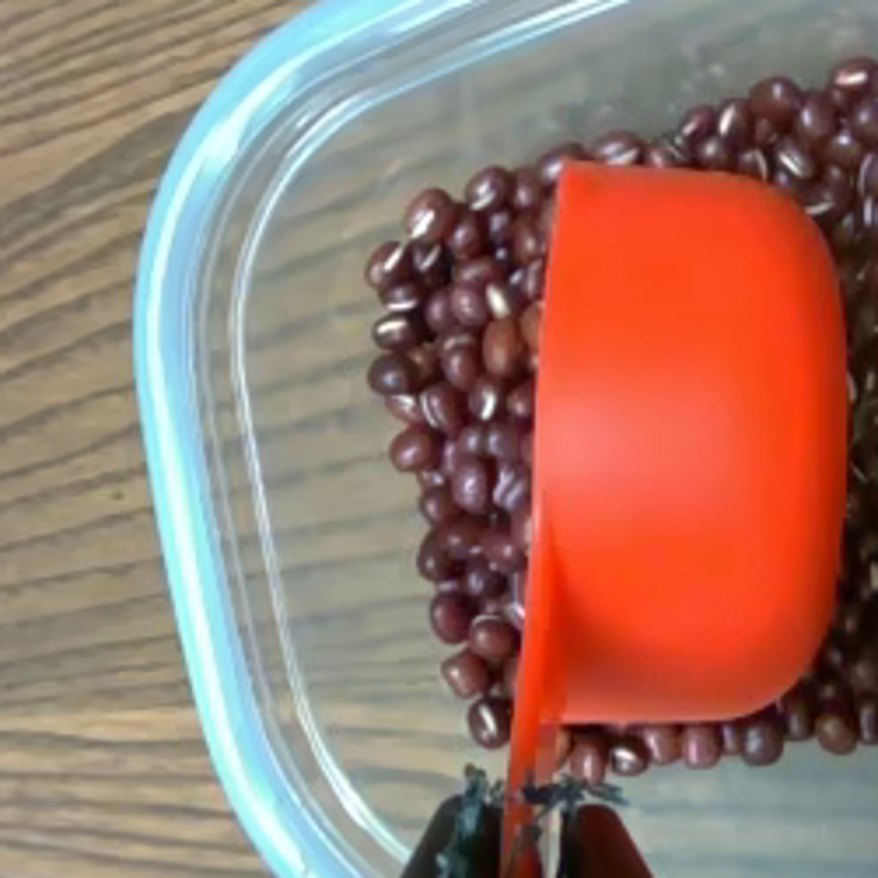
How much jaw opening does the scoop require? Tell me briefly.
Width-wise, the scoop comes in at 30 millimetres.

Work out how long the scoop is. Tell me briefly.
The length of the scoop is about 55 millimetres.

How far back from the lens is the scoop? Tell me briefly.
The scoop has a depth from the camera of 104 millimetres.

